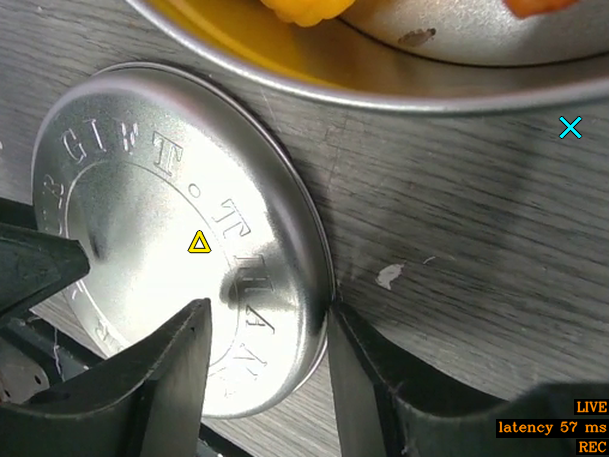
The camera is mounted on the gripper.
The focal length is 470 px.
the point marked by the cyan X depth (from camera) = 103 mm.
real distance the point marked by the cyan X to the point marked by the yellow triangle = 103 mm.
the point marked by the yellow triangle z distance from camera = 149 mm.
